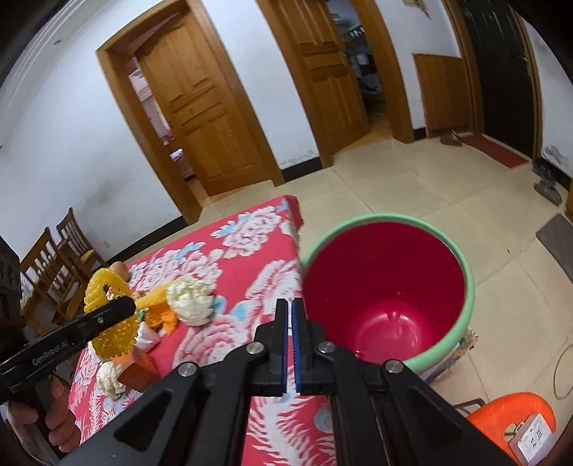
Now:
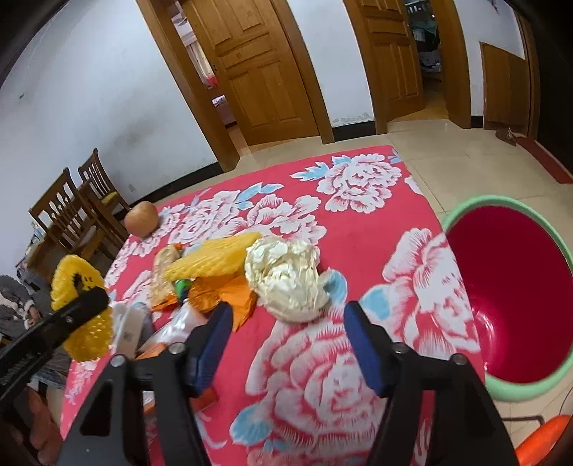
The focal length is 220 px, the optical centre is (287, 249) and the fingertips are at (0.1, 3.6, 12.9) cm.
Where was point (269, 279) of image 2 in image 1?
[176, 302]
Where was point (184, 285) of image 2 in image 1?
[143, 313]
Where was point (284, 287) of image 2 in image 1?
[182, 305]
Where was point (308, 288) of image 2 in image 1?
[196, 306]
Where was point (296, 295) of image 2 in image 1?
[189, 309]
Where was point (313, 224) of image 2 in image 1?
[216, 268]
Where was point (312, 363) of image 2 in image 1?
[203, 348]
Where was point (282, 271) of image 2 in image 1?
[183, 297]
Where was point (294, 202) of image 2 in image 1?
[208, 255]
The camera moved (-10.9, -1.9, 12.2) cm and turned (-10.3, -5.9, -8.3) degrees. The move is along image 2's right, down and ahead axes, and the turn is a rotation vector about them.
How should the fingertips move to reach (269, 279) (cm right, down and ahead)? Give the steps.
Same point in image 1: (176, 302)
Lens distortion: too large to triangulate
Depth ≈ 14.9 cm
Right of the camera = (x − centre x) × depth / focal length = (269 − 287) × 14.9 / 220 = -1.2 cm
Down from the camera = (y − centre y) × depth / focal length = (279 − 249) × 14.9 / 220 = 2.0 cm
From the fingertips = (right, down, depth) − fingertips = (-1.2, 2.0, 14.9) − (0.1, 3.6, 12.9) = (-1.3, -1.6, 2.0) cm
Between the fingers? no
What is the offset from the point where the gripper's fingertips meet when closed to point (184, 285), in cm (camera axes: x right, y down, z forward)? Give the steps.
Same point in image 1: (143, 313)
Lens distortion: too large to triangulate
Depth ≈ 20.7 cm
Right of the camera ≈ -10.7 cm
Down from the camera ≈ 3.7 cm
From the fingertips = (right, down, depth) − fingertips = (-10.7, 3.7, 20.7) − (0.1, 3.6, 12.9) = (-10.8, 0.1, 7.8) cm
Between the fingers? no
